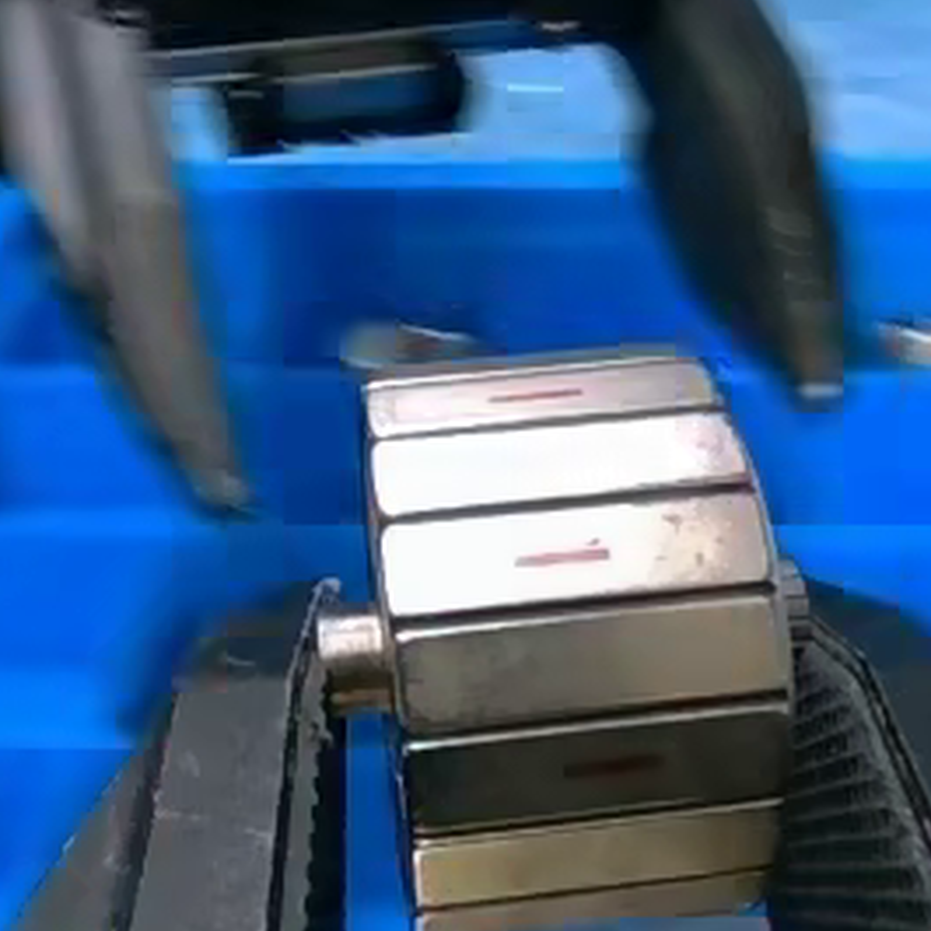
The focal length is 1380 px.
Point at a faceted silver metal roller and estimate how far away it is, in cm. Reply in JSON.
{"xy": [579, 628], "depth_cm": 8.3}
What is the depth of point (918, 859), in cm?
6.8
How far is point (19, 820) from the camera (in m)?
0.193
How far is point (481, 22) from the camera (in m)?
0.182
